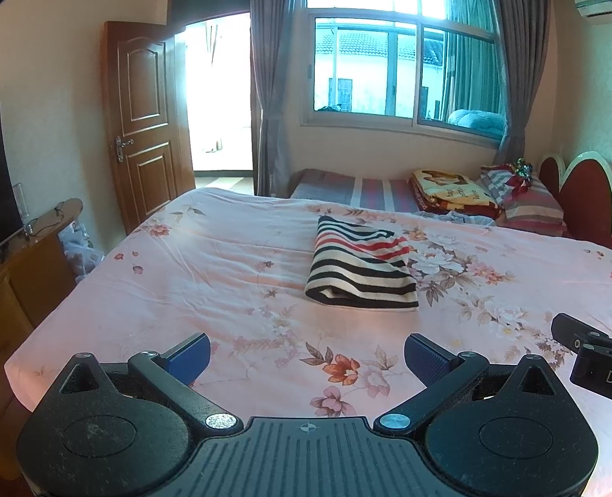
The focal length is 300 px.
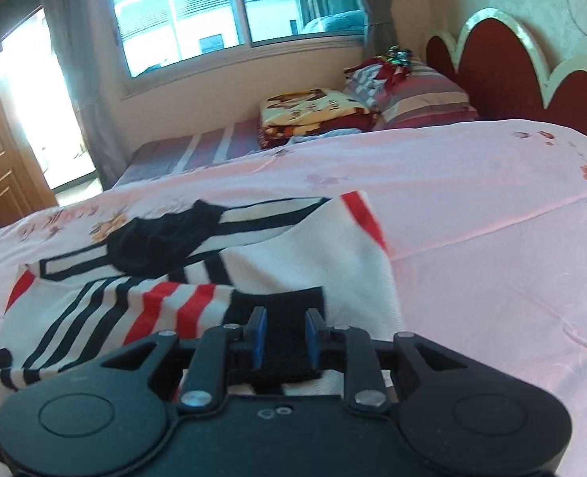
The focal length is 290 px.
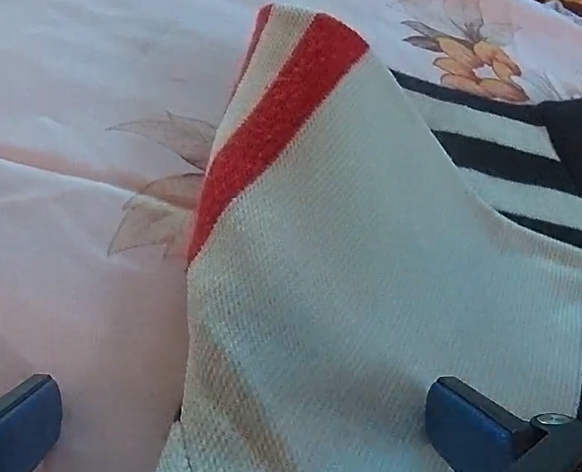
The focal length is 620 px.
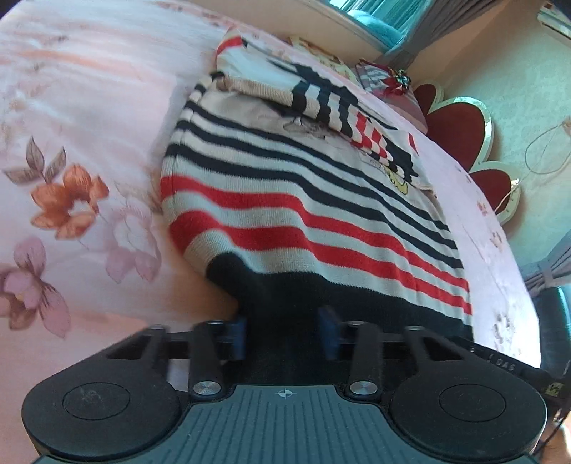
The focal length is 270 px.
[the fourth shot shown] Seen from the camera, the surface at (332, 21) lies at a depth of 142.0 centimeters.
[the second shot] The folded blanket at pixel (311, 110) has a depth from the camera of 120.2 centimeters.
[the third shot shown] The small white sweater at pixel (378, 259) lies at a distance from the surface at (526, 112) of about 14.9 centimeters.
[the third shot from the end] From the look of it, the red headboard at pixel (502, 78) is 94.3 centimeters from the camera.
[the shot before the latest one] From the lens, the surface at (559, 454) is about 8.7 centimeters away.
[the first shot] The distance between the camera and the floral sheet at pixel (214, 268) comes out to 63.1 centimeters.
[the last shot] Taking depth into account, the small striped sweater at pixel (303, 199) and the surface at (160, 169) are 12.1 centimeters apart.
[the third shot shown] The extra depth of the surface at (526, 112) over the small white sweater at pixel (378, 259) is 10.1 centimeters.
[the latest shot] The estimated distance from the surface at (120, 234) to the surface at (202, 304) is 6.6 centimeters.
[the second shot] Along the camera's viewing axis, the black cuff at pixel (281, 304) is 20.2 centimeters out.
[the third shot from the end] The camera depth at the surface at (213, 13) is 148.2 centimeters.
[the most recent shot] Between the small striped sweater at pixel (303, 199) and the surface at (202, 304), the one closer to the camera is the surface at (202, 304).
